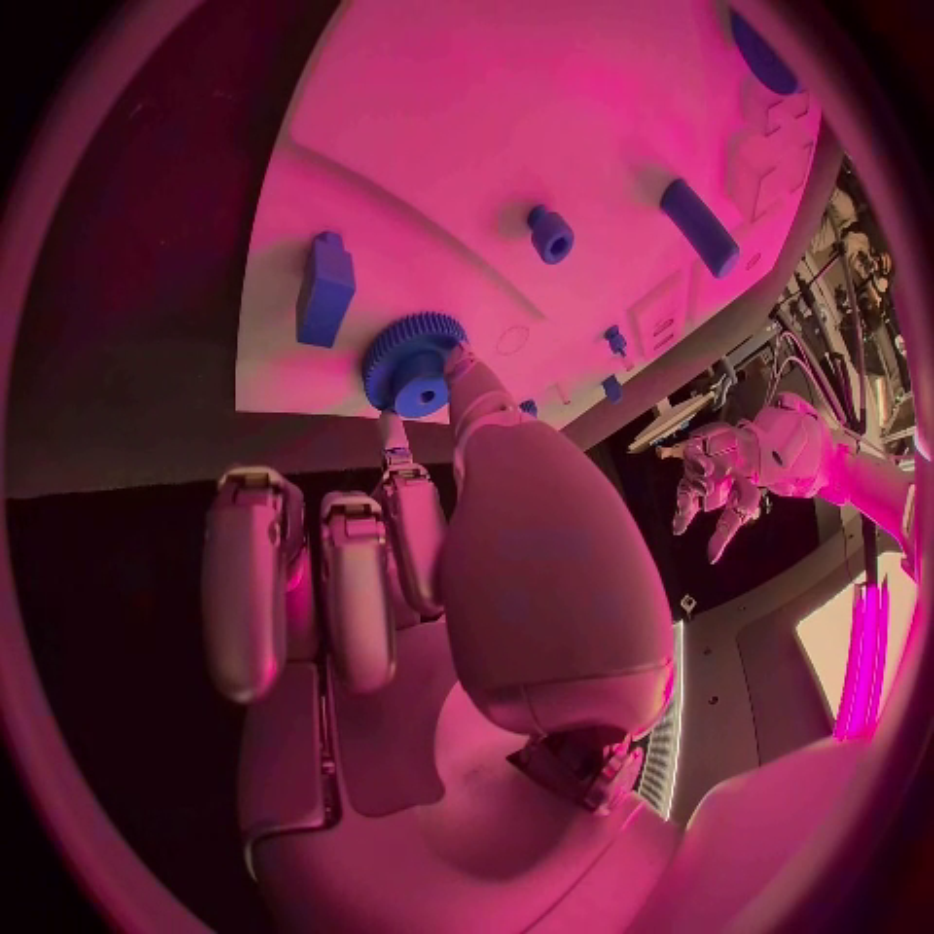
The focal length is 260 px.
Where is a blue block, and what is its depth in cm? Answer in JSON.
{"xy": [325, 287], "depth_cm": 6.0}
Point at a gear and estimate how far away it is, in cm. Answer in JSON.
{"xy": [413, 364], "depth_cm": 11.7}
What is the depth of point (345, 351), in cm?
11.5
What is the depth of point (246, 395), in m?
0.106
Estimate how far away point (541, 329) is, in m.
0.156
